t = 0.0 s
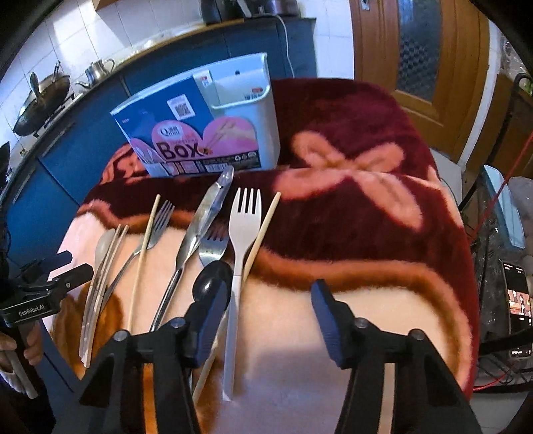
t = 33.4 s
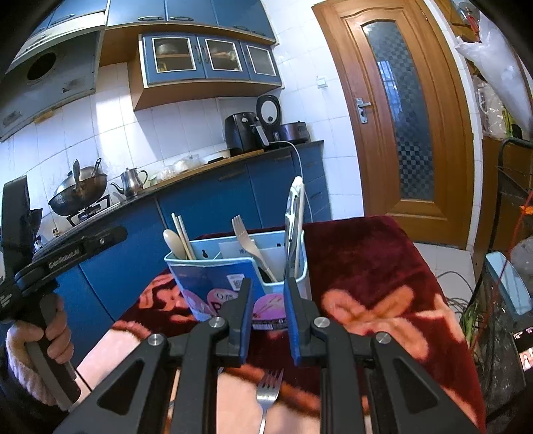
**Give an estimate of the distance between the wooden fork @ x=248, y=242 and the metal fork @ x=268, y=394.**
Approx. 183 mm

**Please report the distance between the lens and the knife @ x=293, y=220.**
Approx. 249 mm

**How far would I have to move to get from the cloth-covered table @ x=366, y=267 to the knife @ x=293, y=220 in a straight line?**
Approx. 165 mm

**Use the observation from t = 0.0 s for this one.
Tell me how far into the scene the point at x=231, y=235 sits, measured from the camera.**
Approx. 160 mm

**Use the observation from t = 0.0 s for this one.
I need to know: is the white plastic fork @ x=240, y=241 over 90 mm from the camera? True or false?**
True

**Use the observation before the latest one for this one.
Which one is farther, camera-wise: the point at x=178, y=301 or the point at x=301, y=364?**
The point at x=178, y=301

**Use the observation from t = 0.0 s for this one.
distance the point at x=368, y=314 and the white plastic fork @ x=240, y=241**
Approx. 107 mm

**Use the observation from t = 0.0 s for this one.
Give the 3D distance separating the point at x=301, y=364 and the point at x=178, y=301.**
Approx. 104 mm

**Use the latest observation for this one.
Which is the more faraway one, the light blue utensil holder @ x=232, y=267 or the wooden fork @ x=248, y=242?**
The wooden fork

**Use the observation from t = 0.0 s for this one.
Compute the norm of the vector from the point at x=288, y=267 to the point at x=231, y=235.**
Approx. 51 mm

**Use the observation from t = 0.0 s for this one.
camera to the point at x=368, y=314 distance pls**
Approx. 116 mm

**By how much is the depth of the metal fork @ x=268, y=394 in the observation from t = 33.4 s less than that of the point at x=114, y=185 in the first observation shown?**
108 mm

